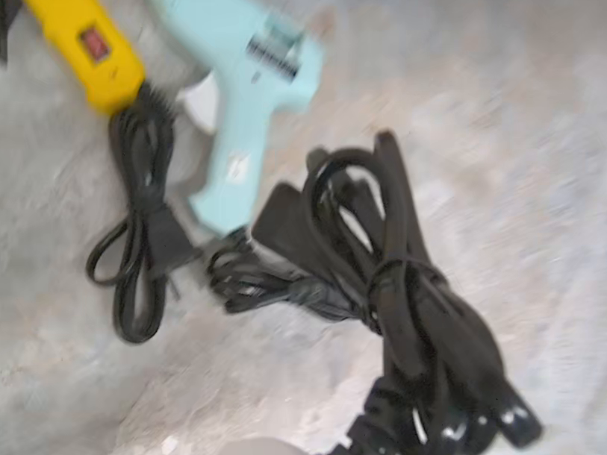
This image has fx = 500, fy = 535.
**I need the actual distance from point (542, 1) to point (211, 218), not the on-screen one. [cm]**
24.8 centimeters

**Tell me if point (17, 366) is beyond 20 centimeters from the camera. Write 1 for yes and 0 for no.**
1

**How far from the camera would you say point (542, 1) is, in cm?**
34.1 centimeters

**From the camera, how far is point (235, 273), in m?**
0.263 meters

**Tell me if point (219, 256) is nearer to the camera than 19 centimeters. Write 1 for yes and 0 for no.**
0

